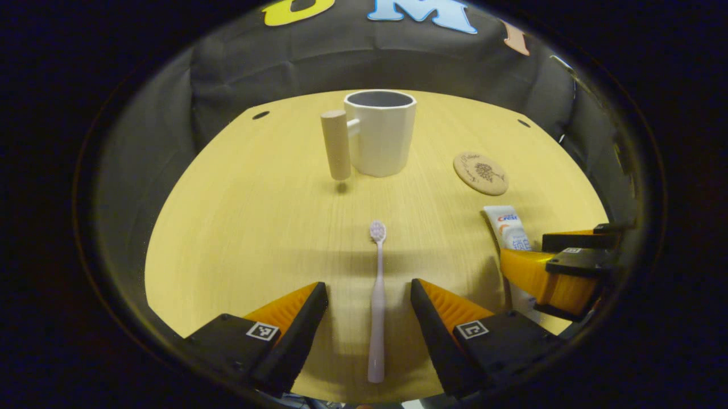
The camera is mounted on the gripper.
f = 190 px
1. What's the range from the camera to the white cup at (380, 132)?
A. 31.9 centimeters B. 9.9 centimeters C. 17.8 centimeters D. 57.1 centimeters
C
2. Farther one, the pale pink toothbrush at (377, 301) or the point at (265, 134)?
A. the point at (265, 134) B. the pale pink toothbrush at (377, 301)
A
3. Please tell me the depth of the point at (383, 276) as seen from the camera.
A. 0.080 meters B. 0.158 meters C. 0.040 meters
B
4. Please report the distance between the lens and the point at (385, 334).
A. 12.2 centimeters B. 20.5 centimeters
A
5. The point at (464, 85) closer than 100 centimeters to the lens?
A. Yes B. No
A
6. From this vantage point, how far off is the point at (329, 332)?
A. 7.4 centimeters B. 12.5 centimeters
B
